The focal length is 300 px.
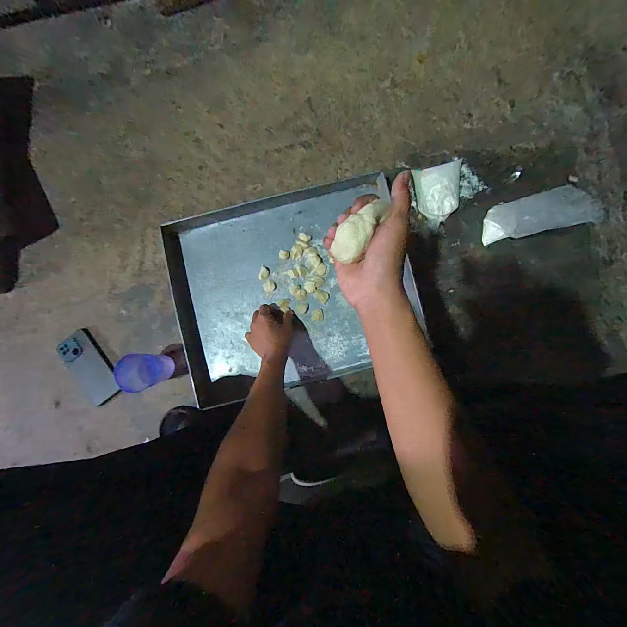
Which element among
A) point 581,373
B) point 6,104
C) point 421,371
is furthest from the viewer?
point 6,104

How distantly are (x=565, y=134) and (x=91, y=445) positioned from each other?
4.432 feet

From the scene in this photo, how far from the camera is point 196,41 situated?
2.472 ft

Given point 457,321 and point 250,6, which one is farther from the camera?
point 250,6

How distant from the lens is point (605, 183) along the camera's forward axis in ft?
2.361

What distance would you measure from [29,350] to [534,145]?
1344 millimetres

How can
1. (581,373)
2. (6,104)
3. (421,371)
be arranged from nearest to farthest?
1. (421,371)
2. (581,373)
3. (6,104)

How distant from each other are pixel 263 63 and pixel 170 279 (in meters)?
0.611

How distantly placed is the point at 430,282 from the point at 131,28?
984mm

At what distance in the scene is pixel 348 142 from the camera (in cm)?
73.1

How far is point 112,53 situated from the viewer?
2.470 feet

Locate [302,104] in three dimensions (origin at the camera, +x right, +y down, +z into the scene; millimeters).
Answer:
(-29, -532, 753)

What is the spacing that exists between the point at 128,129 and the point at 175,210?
265mm

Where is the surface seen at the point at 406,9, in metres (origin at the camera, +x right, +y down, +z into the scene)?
(0.242, -0.789, 0.767)

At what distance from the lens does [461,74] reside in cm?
76.4

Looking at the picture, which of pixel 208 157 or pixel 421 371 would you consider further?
pixel 208 157

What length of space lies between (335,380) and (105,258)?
2.047 ft

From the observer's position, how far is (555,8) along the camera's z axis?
0.775 m

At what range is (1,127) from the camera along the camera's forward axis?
741 millimetres

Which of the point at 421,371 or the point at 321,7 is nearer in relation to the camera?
the point at 421,371

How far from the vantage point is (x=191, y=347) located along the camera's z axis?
2.145 ft

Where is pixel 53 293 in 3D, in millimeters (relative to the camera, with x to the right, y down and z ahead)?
(-625, -47, 710)

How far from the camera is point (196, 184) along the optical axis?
2.400ft
